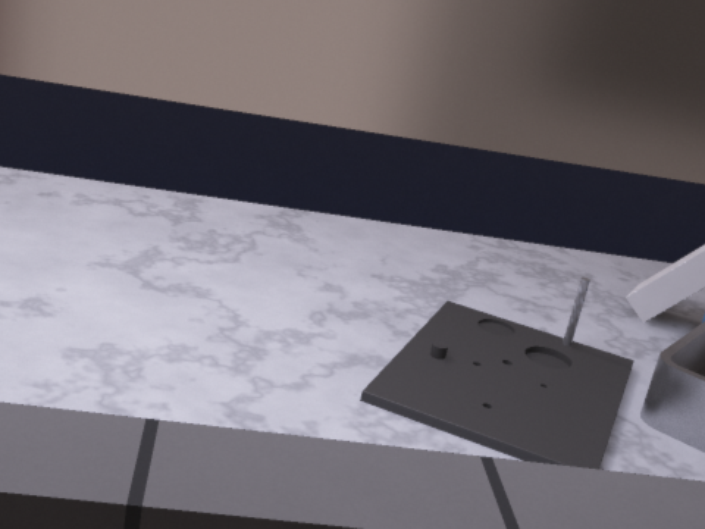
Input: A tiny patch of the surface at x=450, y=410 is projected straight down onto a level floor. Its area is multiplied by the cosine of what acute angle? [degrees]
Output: Roughly 0°
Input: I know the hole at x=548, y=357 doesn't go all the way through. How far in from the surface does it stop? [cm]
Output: Roughly 0.6 cm
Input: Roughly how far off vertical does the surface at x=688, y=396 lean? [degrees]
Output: Roughly 0°
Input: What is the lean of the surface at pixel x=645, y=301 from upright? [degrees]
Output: Roughly 0°
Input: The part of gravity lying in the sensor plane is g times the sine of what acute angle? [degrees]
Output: Roughly 69°
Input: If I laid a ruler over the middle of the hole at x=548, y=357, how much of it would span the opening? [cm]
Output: Roughly 3.8 cm
